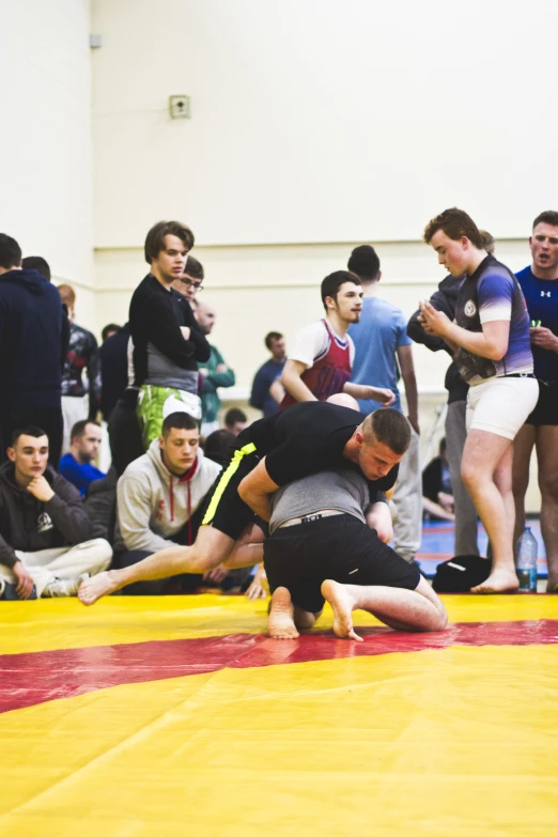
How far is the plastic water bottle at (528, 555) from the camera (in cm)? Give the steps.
Endpoints: (527, 527), (526, 592)
Physical size ≈ 28.4 cm
Size in the image = √((527 − 526)² + (592 − 527)²) = 65 px
Focal length ≈ 2140 px
Distance from the camera = focal length × physical size ÷ size in the image = 2140 × 28.4 ÷ 65 = 935.0 cm
